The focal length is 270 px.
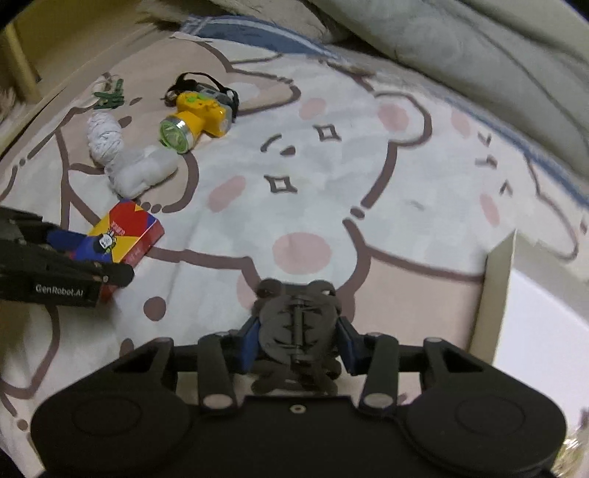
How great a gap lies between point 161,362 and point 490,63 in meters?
0.653

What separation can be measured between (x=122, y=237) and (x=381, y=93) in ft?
1.189

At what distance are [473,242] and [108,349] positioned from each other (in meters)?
0.360

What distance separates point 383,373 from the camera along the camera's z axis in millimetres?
69

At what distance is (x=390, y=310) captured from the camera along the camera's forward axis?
21.2cm

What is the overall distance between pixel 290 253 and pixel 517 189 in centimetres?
32.1

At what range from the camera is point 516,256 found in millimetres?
220

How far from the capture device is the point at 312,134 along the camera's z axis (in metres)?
0.299

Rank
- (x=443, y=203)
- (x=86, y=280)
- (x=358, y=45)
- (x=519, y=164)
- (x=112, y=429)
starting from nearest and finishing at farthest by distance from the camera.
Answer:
(x=112, y=429), (x=86, y=280), (x=443, y=203), (x=519, y=164), (x=358, y=45)

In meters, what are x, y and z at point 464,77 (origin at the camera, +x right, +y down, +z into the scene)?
(0.318, -0.349, 0.378)

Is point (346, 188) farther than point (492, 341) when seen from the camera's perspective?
Yes

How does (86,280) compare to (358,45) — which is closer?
(86,280)

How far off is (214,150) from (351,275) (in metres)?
0.205

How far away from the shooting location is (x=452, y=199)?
268 millimetres

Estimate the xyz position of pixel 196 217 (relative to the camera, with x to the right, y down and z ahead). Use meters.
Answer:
(-0.096, -0.035, 0.240)

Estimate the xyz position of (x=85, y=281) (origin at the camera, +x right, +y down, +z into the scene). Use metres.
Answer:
(-0.131, 0.015, 0.129)

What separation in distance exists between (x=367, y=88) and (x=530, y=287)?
336 mm

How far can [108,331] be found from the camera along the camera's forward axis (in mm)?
181

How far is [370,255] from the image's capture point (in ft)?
0.766

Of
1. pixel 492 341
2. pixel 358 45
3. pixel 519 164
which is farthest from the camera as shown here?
pixel 358 45

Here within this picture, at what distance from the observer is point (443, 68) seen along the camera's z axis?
388mm

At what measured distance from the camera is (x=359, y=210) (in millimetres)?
255

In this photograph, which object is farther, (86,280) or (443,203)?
(443,203)
